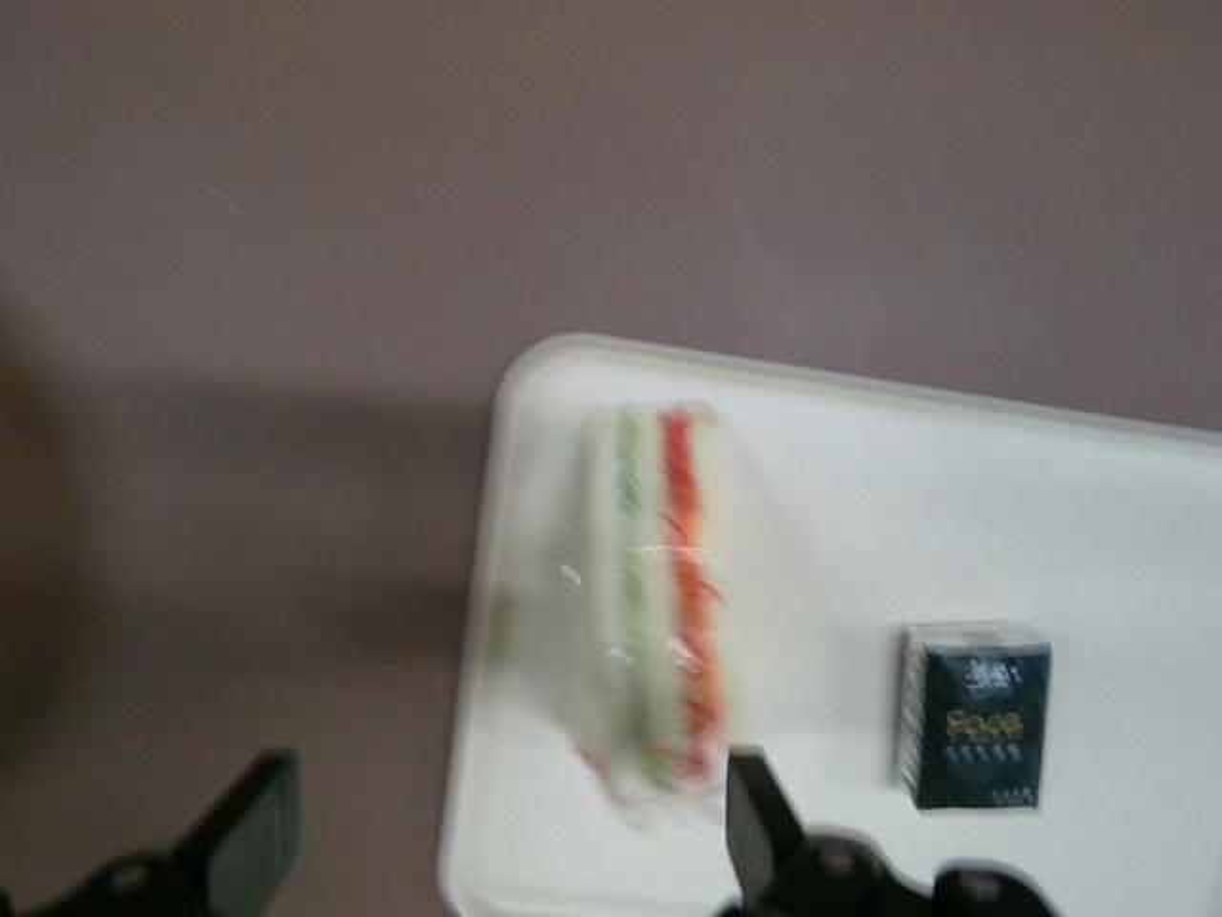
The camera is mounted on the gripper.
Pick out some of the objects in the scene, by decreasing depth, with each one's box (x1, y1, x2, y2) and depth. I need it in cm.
1. white tray: [441, 336, 1222, 917]; 31.3 cm
2. small dark box: [899, 623, 1050, 808]; 29.5 cm
3. wrapped sandwich: [577, 405, 727, 804]; 23.5 cm

